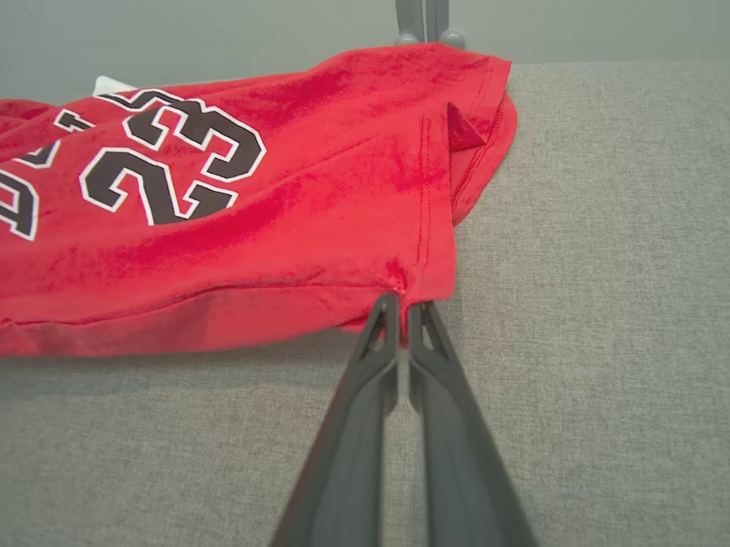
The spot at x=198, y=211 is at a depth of 8.9 inches.
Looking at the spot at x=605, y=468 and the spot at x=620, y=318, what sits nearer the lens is the spot at x=605, y=468.
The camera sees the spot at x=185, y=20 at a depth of 23.0 inches.
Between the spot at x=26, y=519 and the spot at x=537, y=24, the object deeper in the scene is the spot at x=537, y=24.
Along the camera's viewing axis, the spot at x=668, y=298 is 7.2 inches out.
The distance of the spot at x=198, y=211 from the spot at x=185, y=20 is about 21.1 inches.
